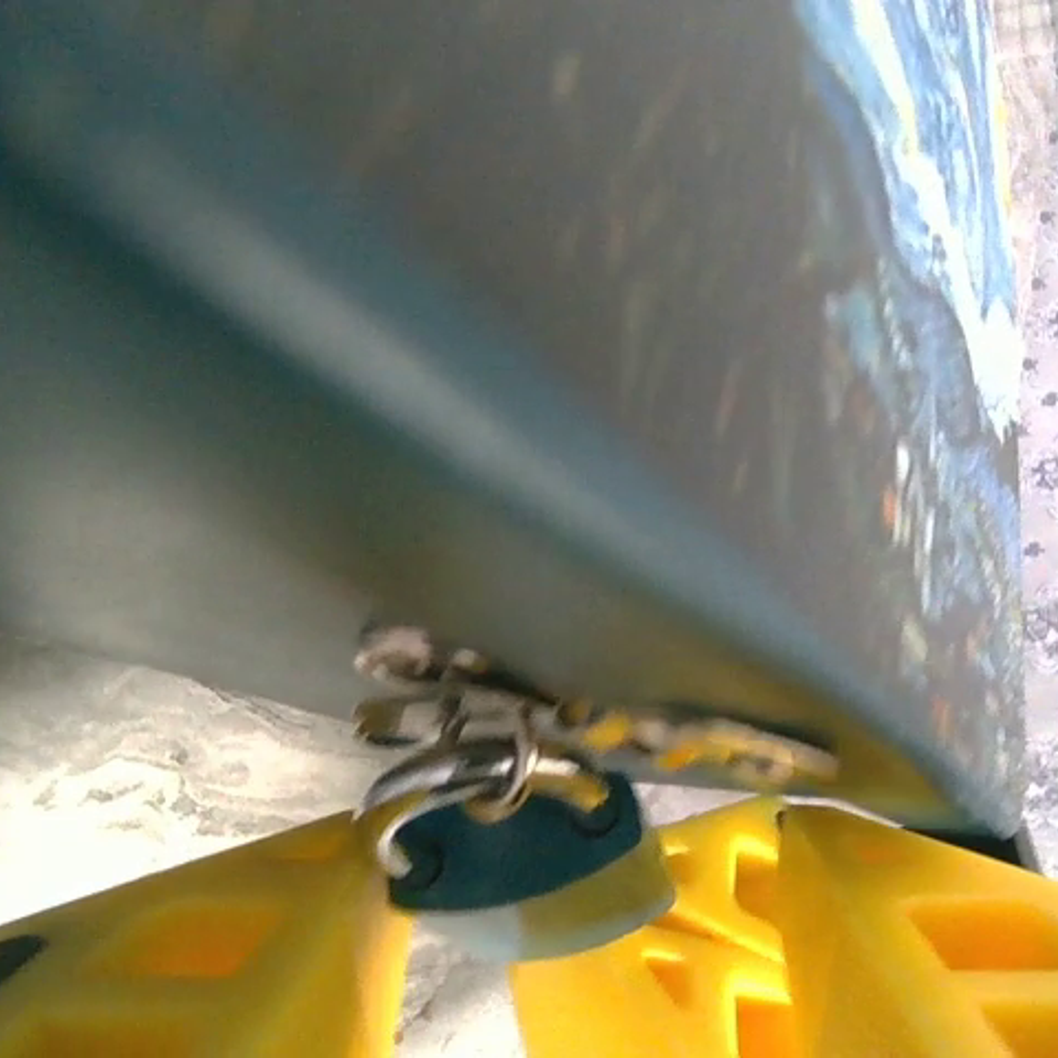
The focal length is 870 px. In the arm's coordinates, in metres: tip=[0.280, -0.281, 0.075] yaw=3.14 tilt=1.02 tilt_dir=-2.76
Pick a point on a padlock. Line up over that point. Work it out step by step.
Padlock: at (508, 849)
Where the gripper would land: (593, 855)
Offset right in the picture ≈ -0.013 m
Offset up in the picture ≈ 0.006 m
Picture right, in the arm's axes = (cos(yaw), sin(yaw)) = (cos(3.14), sin(3.14)) = (-1.000, 0.002)
Picture up, in the arm's axes = (-sin(yaw), cos(yaw)) = (-0.002, -1.000)
Move = offset right · picture right + offset up · picture up = -0.013 · (-1.000, 0.002) + 0.006 · (-0.002, -1.000) = (0.013, -0.006) m
Goal = tip + move = (0.280, -0.281) + (0.013, -0.006) = (0.293, -0.287) m
Length of the move = √(0.013² + (-0.006)²) = 0.014 m
Lined up before moving (within 0.02 m)? 0.014 < 0.02, so yes
